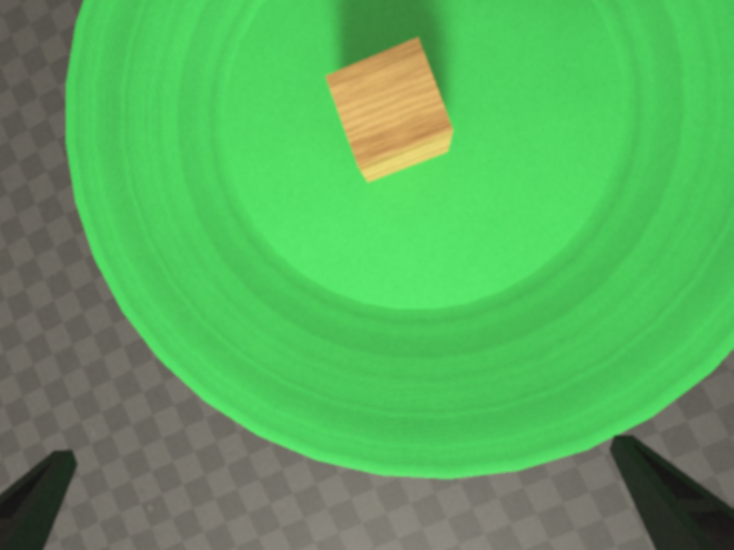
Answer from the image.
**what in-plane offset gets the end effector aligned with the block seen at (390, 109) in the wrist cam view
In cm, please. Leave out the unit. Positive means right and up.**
[+1.7, +3.9]

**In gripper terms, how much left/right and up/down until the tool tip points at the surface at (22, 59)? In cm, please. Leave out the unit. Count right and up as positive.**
[-13.9, +4.4]

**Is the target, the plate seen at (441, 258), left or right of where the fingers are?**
right

